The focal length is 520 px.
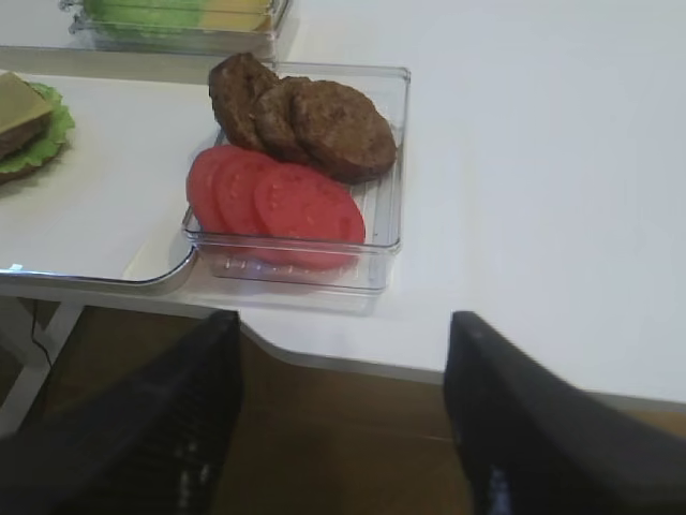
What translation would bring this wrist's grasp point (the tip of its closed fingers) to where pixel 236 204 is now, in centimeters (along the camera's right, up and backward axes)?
(-6.9, 4.8, -20.7)

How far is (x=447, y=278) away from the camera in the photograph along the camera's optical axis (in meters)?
0.351

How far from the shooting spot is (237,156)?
35.6 centimetres

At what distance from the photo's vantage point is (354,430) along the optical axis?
1.208 m

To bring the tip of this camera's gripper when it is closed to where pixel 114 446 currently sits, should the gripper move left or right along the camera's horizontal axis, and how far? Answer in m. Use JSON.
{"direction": "left", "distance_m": 0.027}

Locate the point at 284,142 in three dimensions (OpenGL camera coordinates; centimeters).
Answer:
(-4.4, 7.1, -37.6)

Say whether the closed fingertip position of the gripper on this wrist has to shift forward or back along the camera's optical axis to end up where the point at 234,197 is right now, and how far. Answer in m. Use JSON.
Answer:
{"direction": "forward", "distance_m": 0.210}

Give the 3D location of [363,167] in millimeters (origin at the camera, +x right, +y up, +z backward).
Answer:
(13, 54, -384)

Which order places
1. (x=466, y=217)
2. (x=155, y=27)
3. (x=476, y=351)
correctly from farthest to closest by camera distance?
(x=155, y=27) → (x=466, y=217) → (x=476, y=351)

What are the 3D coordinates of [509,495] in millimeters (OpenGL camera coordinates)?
(26, -40, -84)

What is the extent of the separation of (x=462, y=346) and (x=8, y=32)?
642 millimetres

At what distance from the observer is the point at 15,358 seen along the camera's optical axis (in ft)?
4.000

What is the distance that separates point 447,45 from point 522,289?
0.986ft

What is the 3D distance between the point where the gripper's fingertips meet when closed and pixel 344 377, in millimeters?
213

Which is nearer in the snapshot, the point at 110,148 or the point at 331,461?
the point at 110,148

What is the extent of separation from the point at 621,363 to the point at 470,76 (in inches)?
11.83

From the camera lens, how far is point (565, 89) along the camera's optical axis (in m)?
0.486

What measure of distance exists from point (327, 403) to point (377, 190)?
95.1 cm

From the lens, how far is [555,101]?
47.5 cm

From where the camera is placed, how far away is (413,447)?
46.63 inches

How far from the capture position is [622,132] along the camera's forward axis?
1.465ft

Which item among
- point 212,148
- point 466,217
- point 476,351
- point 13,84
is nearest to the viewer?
point 476,351

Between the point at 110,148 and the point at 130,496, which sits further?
the point at 110,148

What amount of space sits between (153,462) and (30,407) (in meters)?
1.365

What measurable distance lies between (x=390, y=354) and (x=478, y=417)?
8.60 inches

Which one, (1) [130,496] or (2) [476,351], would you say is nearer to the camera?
(1) [130,496]

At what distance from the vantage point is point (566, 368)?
0.309 metres
